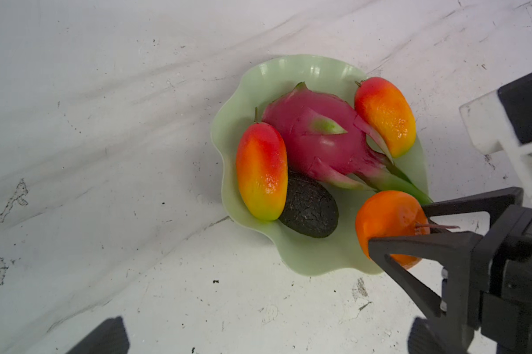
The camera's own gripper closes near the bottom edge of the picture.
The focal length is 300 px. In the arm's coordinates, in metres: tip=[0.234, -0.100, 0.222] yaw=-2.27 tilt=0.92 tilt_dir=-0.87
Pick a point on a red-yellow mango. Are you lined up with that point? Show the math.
Red-yellow mango: at (262, 171)
Spot straight below the gripper: (219, 325)
Offset right in the image ≈ 0.020 m
Offset up in the image ≈ 0.108 m
Image right, in the arm's axes = (cos(yaw), sin(yaw)) = (cos(-2.27), sin(-2.27)) = (-0.644, -0.765)
Image up, in the arm's axes = (-sin(yaw), cos(yaw)) = (0.765, -0.644)
Move = offset right · image right + offset up · image up = 0.020 · (-0.644, -0.765) + 0.108 · (0.765, -0.644) = (0.070, -0.085) m
New position = tip + move = (0.234, -0.100) + (0.070, -0.085) = (0.304, -0.185) m
Length of the move = √(0.070² + (-0.085)²) = 0.110 m
Lined up (within 0.02 m)? 0.110 ≥ 0.02, so no
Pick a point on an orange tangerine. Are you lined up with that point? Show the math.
Orange tangerine: at (387, 224)
Spot straight below the gripper: (219, 325)
Offset right in the image ≈ 0.116 m
Offset up in the image ≈ 0.067 m
Image right, in the arm's axes = (cos(yaw), sin(yaw)) = (cos(-2.27), sin(-2.27)) = (-0.644, -0.765)
Image up, in the arm's axes = (-sin(yaw), cos(yaw)) = (0.765, -0.644)
Move = offset right · image right + offset up · image up = 0.116 · (-0.644, -0.765) + 0.067 · (0.765, -0.644) = (-0.023, -0.132) m
New position = tip + move = (0.234, -0.100) + (-0.023, -0.132) = (0.211, -0.232) m
Length of the move = √((-0.023)² + (-0.132)²) = 0.134 m
Lined up (within 0.02 m)? 0.134 ≥ 0.02, so no
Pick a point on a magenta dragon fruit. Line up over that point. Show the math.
Magenta dragon fruit: at (312, 132)
Spot straight below the gripper: (219, 325)
Offset right in the image ≈ 0.065 m
Offset up in the image ≈ 0.149 m
Image right, in the arm's axes = (cos(yaw), sin(yaw)) = (cos(-2.27), sin(-2.27)) = (-0.644, -0.765)
Image up, in the arm's axes = (-sin(yaw), cos(yaw)) = (0.765, -0.644)
Move = offset right · image right + offset up · image up = 0.065 · (-0.644, -0.765) + 0.149 · (0.765, -0.644) = (0.072, -0.146) m
New position = tip + move = (0.234, -0.100) + (0.072, -0.146) = (0.306, -0.246) m
Length of the move = √(0.072² + (-0.146)²) = 0.163 m
Lined up already (within 0.02 m)? 0.163 ≥ 0.02, so no
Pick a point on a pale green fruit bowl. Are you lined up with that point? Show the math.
Pale green fruit bowl: at (312, 66)
Spot straight below the gripper: (219, 325)
Offset right in the image ≈ 0.082 m
Offset up in the image ≈ 0.251 m
Image right, in the arm's axes = (cos(yaw), sin(yaw)) = (cos(-2.27), sin(-2.27)) = (-0.644, -0.765)
Image up, in the arm's axes = (-sin(yaw), cos(yaw)) = (0.765, -0.644)
Move = offset right · image right + offset up · image up = 0.082 · (-0.644, -0.765) + 0.251 · (0.765, -0.644) = (0.139, -0.224) m
New position = tip + move = (0.234, -0.100) + (0.139, -0.224) = (0.373, -0.324) m
Length of the move = √(0.139² + (-0.224)²) = 0.264 m
Lined up (within 0.02 m)? 0.264 ≥ 0.02, so no
